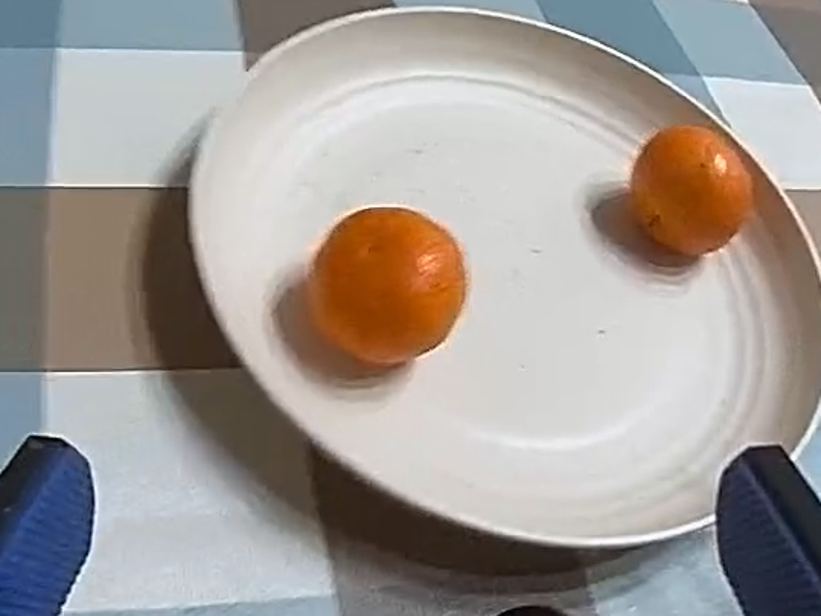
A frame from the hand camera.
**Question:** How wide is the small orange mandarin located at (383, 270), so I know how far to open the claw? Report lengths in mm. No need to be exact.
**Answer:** 38

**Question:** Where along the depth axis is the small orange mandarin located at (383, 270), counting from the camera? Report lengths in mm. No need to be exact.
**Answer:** 228

